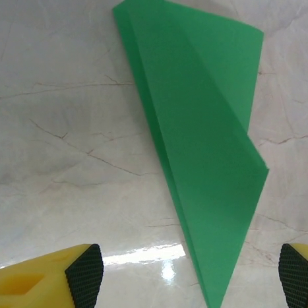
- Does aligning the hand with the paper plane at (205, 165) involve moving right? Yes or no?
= yes
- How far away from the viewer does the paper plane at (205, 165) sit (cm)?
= 16.7
